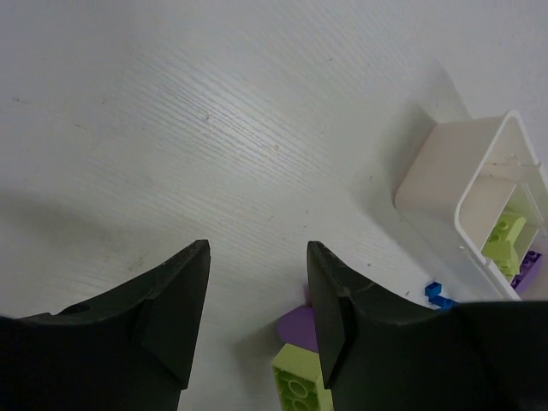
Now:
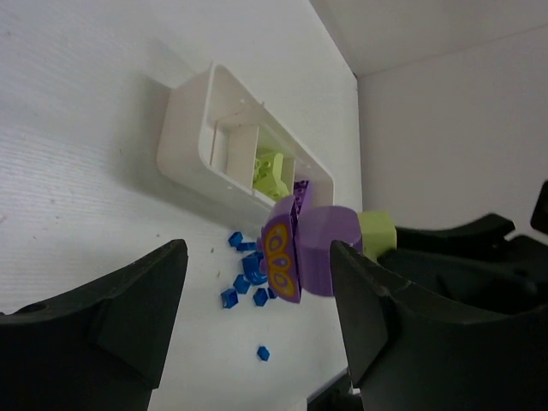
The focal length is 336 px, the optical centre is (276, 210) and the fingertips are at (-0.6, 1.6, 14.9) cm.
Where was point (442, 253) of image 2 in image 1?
out of view
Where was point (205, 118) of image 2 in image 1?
[477, 171]
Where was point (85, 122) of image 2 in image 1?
[353, 145]
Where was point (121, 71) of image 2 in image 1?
[400, 100]
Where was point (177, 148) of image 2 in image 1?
[427, 191]
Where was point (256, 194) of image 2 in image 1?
[490, 265]
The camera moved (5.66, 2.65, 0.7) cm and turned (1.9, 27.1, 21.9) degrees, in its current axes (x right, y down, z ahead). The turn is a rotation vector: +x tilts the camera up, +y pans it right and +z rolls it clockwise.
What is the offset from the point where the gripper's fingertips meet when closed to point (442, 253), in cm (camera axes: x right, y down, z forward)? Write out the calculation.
Match in image 1: out of view, so can't triangulate
Depth ≈ 23.8 cm
Right of the camera ≈ 11.9 cm
Down from the camera ≈ 3.1 cm
From the fingertips = (right, down, depth) - fingertips = (11.9, 3.1, 23.8) - (-0.6, 1.6, 14.9) = (12.5, 1.5, 8.9) cm
Between the fingers? no
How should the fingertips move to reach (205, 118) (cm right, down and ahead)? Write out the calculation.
Match in image 1: (477, 171)
Lens distortion: small
Corrected for the turn = (477, 171) rotated by (-1.9, -27.1, -21.9) degrees = (279, 152)
Parallax in x = 279 - 205 = 74 px
Pixels from centre = 279 - 276 = 3 px
Depth = (focal length · move right - pixels from centre · move ahead) / parallax = (336 · 5.66 - 3 · 0.7) / 74 = (1901.76 - 2.1) / 74 = 1899.66 / 74 = 25.7 cm
Right of the camera = (x - centre x) · depth / focal length = (205 - 276) · 25.7 / 336 = -5.4 cm
Down from the camera = (y - centre y) · depth / focal length = (118 - 210) · 25.7 / 336 = -7.0 cm
From the fingertips = (right, down, depth) - fingertips = (-5.4, -7.0, 25.7) - (-0.6, 1.6, 14.9) = (-4.8, -8.6, 10.8) cm
Between the fingers? no
